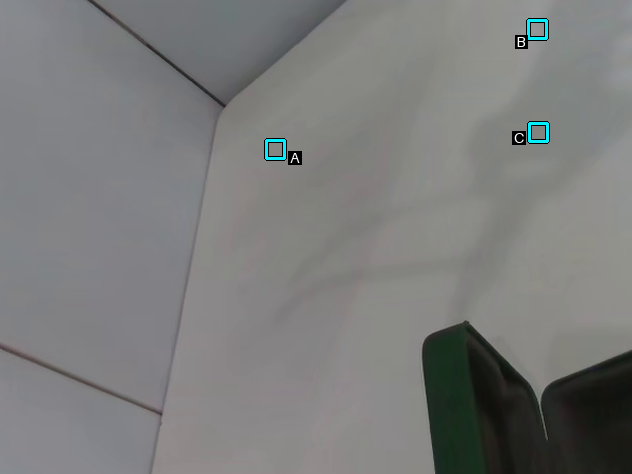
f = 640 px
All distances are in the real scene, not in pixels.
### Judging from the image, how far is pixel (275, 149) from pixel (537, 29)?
9.9 inches

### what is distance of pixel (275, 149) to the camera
22.9 inches

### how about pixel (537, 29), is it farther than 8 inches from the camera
yes

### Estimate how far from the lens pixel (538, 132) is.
14.2 inches

